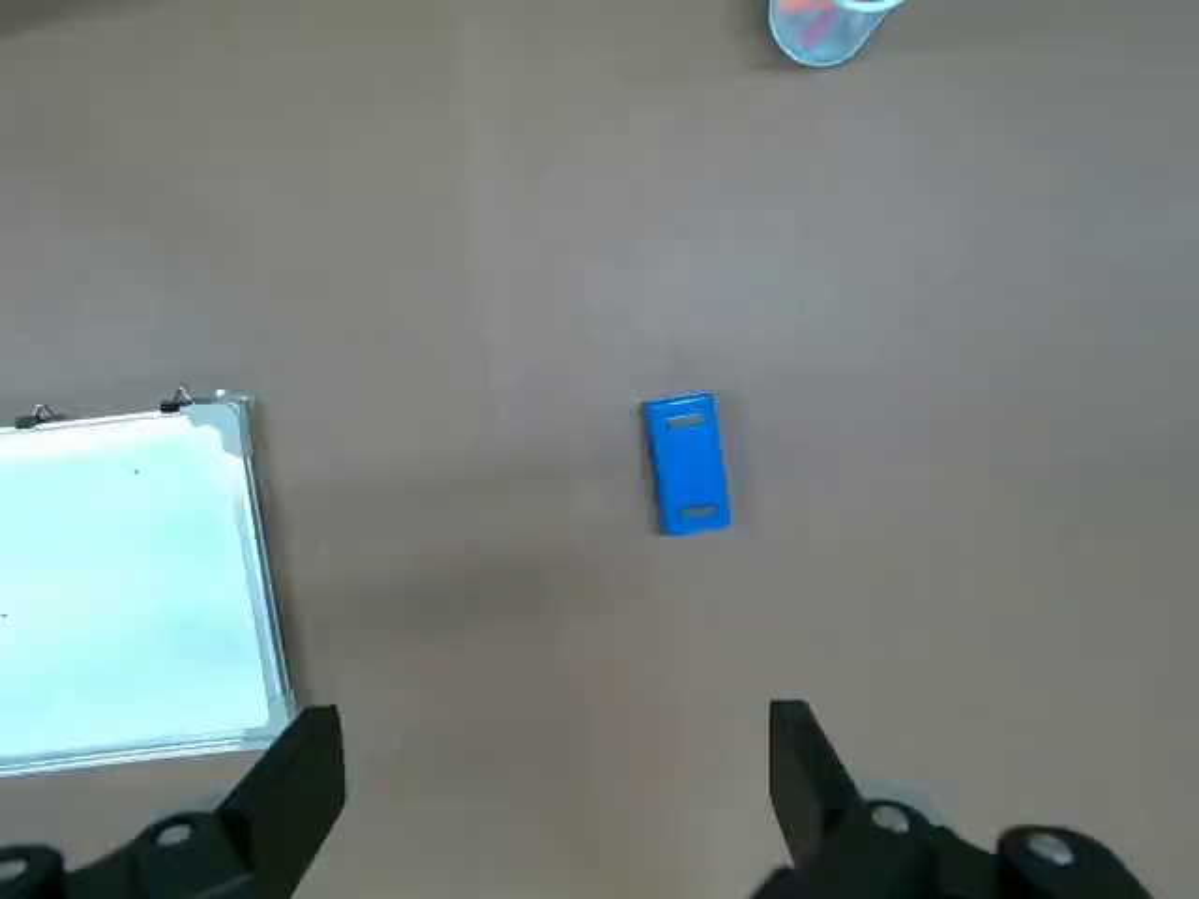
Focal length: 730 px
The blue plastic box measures 5.4 cm across.
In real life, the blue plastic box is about 10.9 cm long.
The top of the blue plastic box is 3.1 cm above the work surface.
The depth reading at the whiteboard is 60.6 cm.
